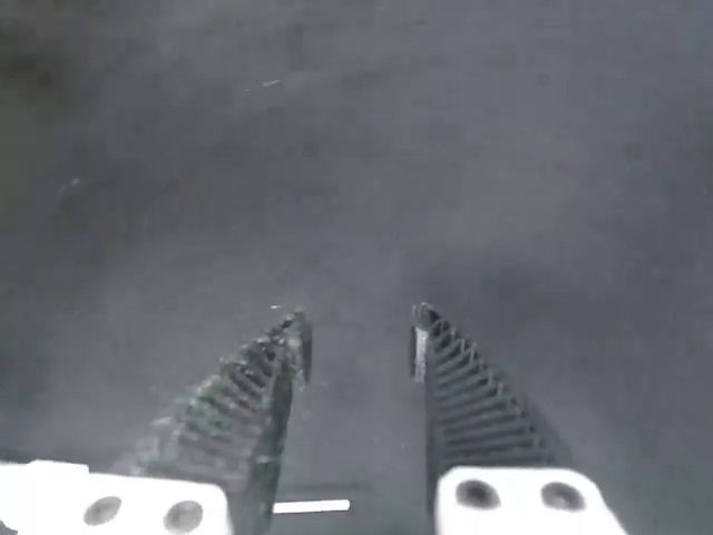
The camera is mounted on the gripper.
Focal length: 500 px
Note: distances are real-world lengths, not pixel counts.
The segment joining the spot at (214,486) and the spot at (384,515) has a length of 13.9 cm.
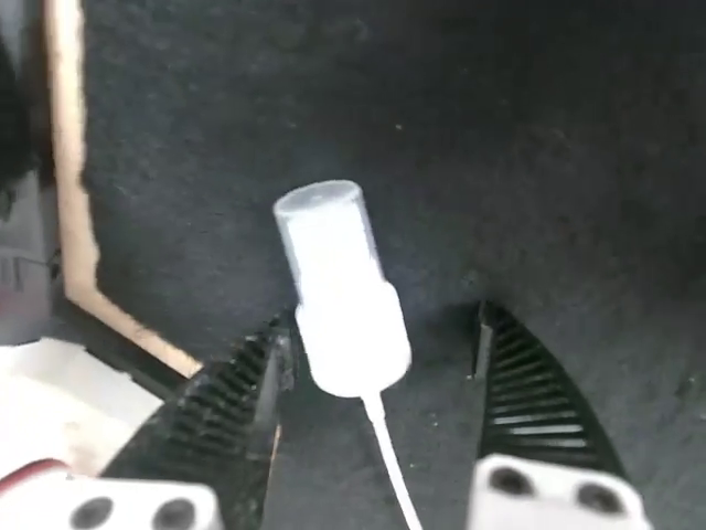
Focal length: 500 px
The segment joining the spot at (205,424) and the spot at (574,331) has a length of 8.9 cm.
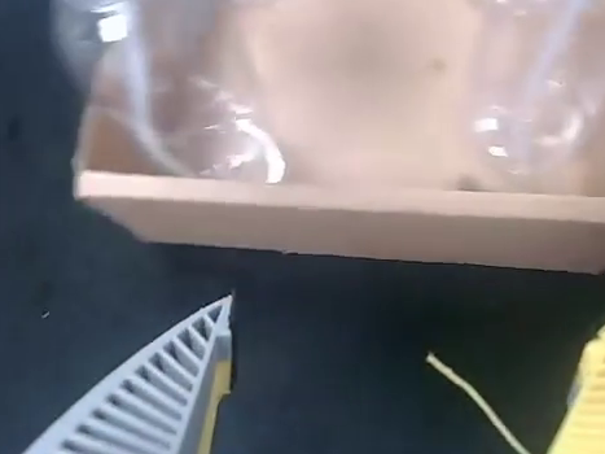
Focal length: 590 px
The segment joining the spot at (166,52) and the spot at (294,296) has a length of 10.1 cm.
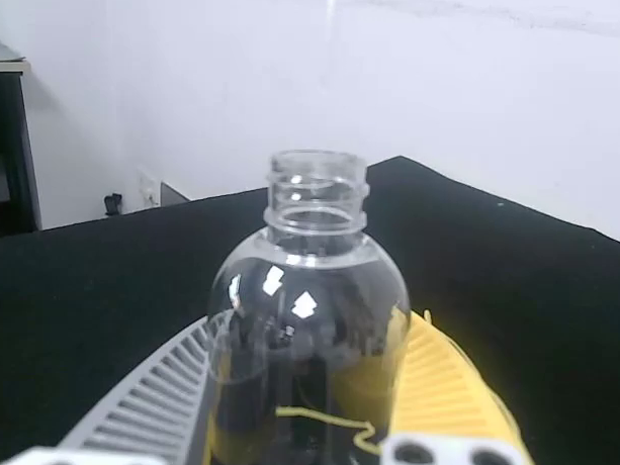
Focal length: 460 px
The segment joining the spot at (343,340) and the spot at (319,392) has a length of 1.1 cm.
